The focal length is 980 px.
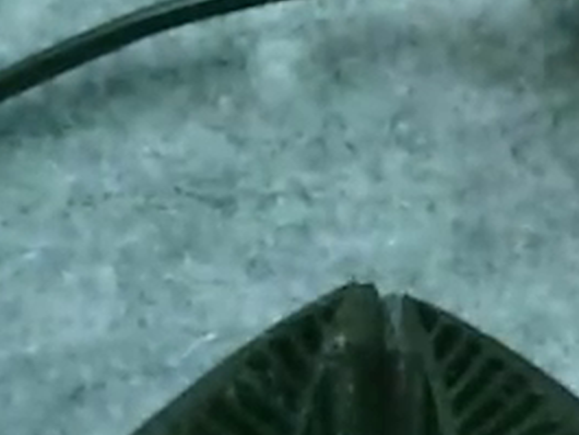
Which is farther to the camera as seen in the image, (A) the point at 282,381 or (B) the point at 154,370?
(B) the point at 154,370

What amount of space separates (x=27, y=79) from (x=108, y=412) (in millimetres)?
41

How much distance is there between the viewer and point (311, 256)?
0.408ft

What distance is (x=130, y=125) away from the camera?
12.5 cm

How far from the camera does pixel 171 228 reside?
0.413 ft

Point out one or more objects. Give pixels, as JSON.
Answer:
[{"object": "black cord", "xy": [173, 14]}]

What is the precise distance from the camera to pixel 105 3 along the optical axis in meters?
0.125

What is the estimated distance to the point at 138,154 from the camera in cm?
12.6

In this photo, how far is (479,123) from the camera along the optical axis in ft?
0.396

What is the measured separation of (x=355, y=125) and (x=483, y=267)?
0.079 ft

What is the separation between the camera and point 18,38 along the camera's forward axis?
0.126m

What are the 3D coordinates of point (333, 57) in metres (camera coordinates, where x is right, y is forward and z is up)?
(0.005, 0.122, 0.020)

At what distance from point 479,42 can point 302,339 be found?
0.139 ft

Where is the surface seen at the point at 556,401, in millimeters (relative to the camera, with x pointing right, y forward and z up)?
(27, 98, -19)

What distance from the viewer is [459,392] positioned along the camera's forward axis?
0.334ft

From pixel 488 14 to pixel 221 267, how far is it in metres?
0.046
